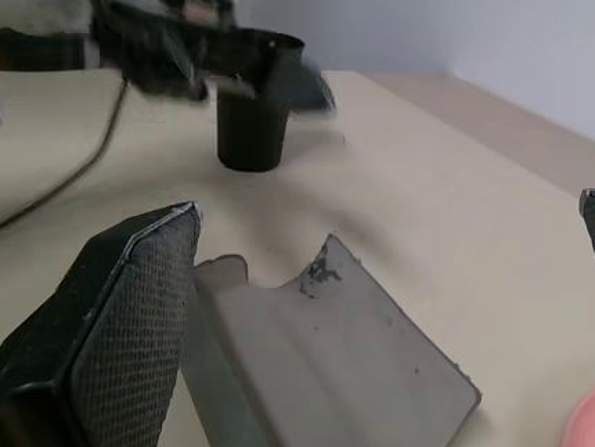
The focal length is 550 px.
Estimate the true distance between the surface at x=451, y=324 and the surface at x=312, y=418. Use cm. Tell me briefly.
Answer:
About 11.6 centimeters.
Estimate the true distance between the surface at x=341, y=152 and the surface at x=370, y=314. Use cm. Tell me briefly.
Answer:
About 26.8 centimeters.
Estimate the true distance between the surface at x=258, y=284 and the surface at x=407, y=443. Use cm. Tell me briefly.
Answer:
About 14.1 centimeters.
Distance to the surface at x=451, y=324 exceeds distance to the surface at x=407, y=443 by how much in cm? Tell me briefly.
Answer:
My estimate is 7.6 centimeters.
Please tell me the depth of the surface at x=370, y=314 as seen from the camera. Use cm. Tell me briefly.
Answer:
Around 33.0 centimeters.
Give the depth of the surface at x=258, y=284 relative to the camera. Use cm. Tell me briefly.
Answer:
It's about 36.3 centimeters away.
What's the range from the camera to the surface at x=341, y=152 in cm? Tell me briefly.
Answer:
The surface at x=341, y=152 sits about 56.5 centimeters away.
